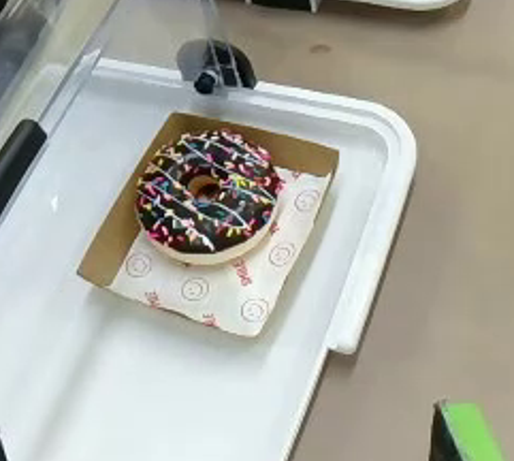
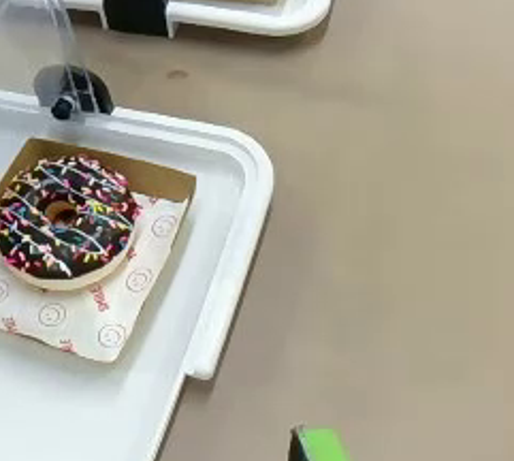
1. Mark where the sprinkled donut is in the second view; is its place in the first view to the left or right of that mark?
Right.
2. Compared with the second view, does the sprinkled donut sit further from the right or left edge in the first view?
Left.
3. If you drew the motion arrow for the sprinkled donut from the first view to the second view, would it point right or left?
Left.
